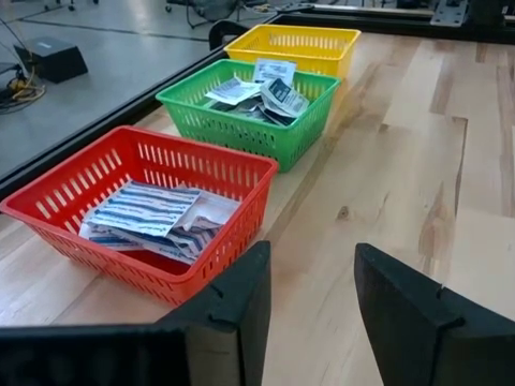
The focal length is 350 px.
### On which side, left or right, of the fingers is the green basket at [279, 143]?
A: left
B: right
A

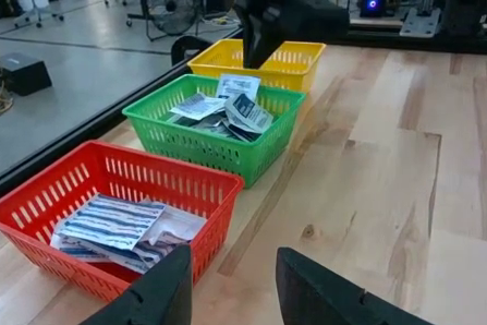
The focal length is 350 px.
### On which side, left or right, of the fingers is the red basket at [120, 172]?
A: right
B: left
B

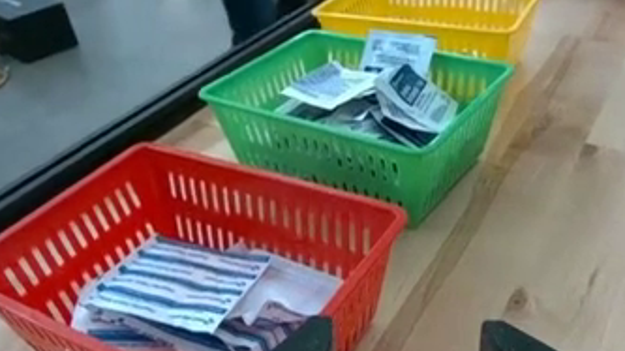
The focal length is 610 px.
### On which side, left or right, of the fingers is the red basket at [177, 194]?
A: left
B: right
A

